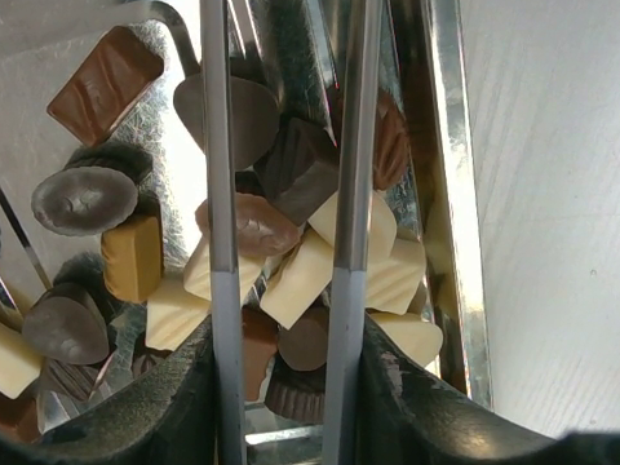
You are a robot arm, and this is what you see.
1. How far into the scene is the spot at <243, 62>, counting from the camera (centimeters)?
Close to 18.5 cm.
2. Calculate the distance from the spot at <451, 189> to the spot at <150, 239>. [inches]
It's about 4.3 in.
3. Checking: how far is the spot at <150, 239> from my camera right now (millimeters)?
Around 202 mm.
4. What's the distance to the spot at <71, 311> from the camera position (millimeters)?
About 210 mm from the camera.
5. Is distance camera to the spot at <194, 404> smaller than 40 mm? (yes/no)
No.
